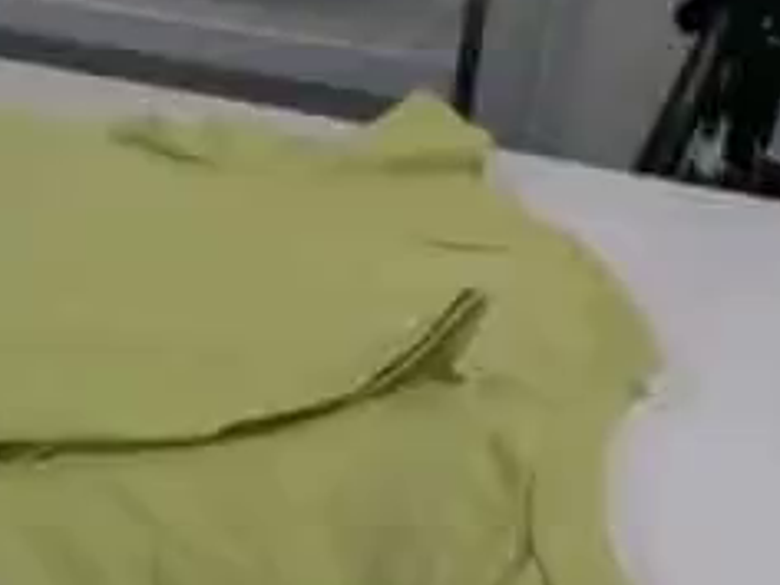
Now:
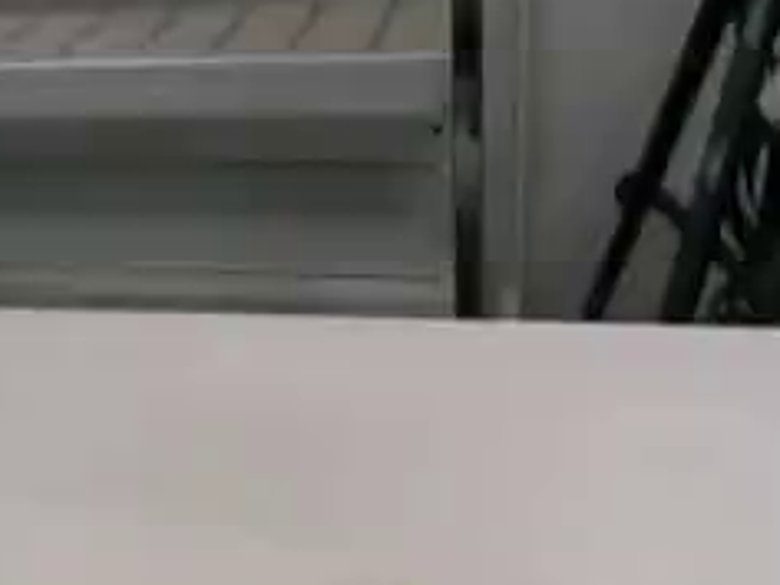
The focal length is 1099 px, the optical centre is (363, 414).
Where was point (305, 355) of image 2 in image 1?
[317, 129]
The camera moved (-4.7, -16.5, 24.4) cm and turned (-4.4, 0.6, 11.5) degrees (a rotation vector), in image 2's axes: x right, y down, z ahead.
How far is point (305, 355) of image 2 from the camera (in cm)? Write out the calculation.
In image 1: (317, 129)
Lens distortion: small
Without the rotation = (317, 129) rotated by (4.4, -0.6, -11.5) degrees = (239, 54)
Parallax in y = 54 − 355 = -301 px
Pixels from centre = 54 − 414 = -360 px
Depth = (focal length × move down − pixels from centre × move ahead) / parallax = (1099 × (-16.5) − (-360) × 24.4) / (-301) = (-18133.5 − (-8784)) / (-301) = -9349.5 / (-301) = 31.1 cm
